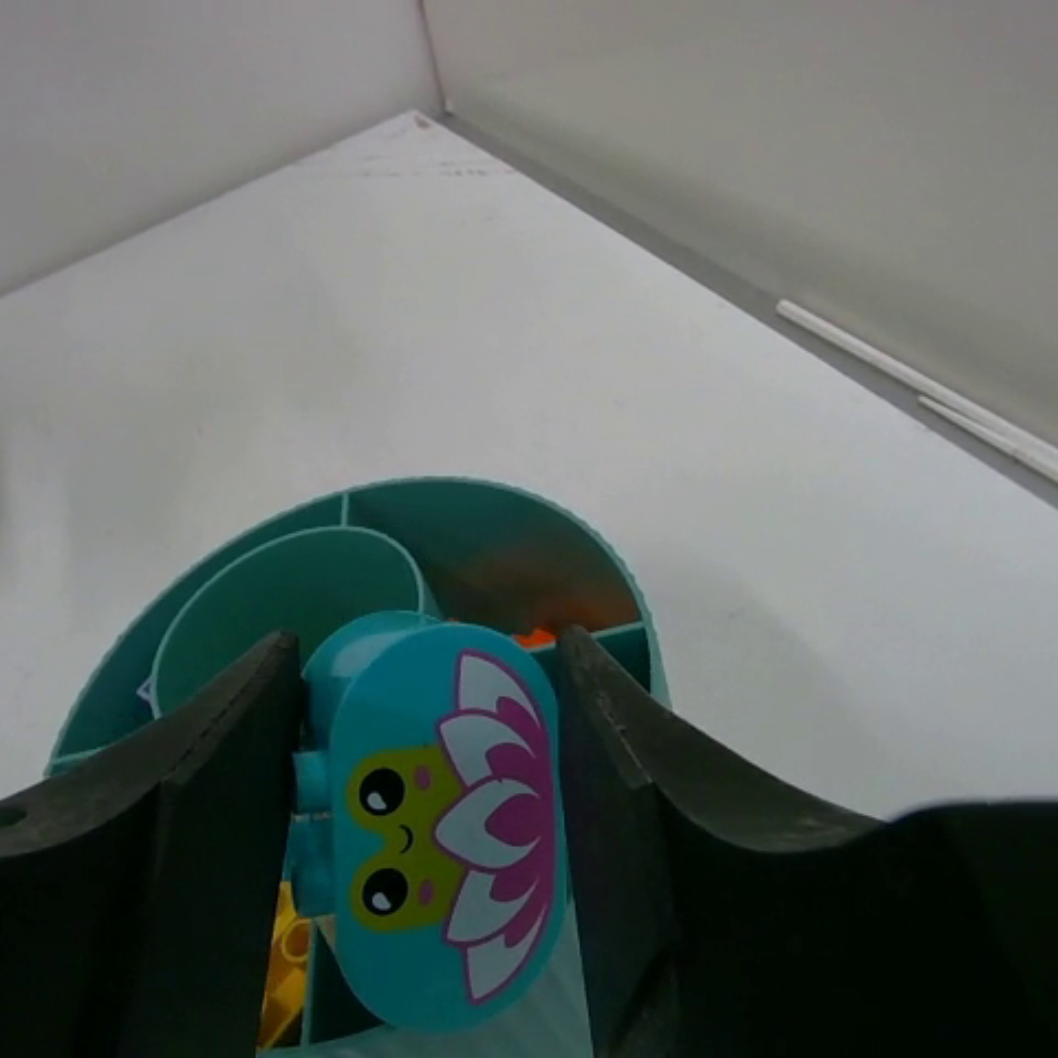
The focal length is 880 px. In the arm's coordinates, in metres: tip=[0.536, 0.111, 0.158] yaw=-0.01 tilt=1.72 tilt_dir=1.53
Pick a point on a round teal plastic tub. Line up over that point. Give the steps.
Round teal plastic tub: at (455, 549)
Going straight down, the gripper lands at: (566, 966)
Error right in the image ~ -0.012 m
Error up in the image ~ 0.091 m
Image right, in the arm's axes = (cos(yaw), sin(yaw)) = (cos(-0.01), sin(-0.01)) = (1.000, -0.010)
Image up, in the arm's axes = (-sin(yaw), cos(yaw)) = (0.010, 1.000)
Move = error right * image right + error up * image up = -0.012 * (1.000, -0.010) + 0.091 * (0.010, 1.000) = (-0.011, 0.091) m
Goal = tip + move = (0.536, 0.111) + (-0.011, 0.091) = (0.525, 0.202) m
Length of the move = sqrt((-0.011)**2 + 0.091**2) = 0.092 m
Lined up before the move (within 0.02 m)? 0.092 >= 0.02, so no
